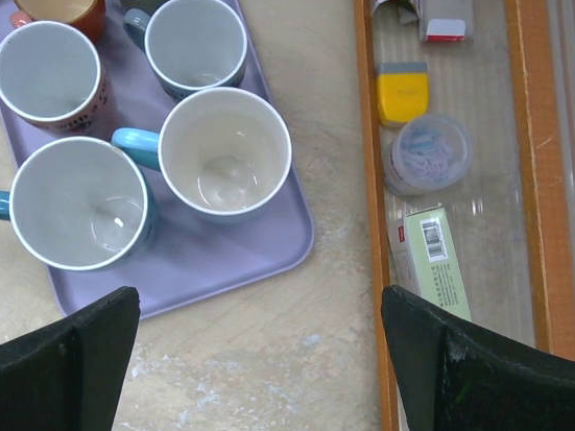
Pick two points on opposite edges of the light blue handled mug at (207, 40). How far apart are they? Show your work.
Actual size: about 6.9 cm
Edges: (147, 57), (246, 30)
Size in the image = sqrt((246 - 147)^2 + (57 - 30)^2) = 103 px
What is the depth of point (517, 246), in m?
0.375
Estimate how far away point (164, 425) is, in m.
0.341
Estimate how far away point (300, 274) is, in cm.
35.8
